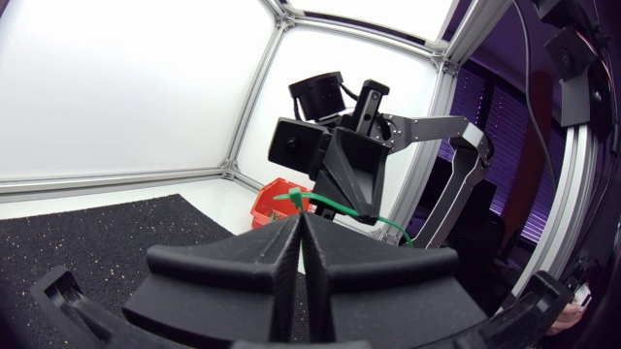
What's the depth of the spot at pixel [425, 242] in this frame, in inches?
Roughly 13.8 in from the viewpoint.
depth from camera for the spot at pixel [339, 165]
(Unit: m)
About 0.153 m.
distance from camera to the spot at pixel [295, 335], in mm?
It's about 266 mm away.
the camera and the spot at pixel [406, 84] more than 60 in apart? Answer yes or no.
no
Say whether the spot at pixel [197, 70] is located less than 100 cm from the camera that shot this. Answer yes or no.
yes
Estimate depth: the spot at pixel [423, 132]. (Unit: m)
I'd say 0.296 m.
